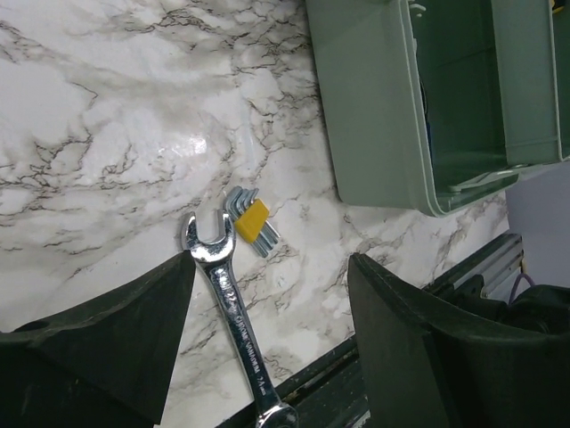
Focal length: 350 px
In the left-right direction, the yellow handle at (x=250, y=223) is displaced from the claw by 0.023 metres to the left.
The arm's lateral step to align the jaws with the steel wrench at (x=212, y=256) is 0.049 metres to the left.
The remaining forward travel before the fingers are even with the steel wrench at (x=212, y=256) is 0.063 metres.
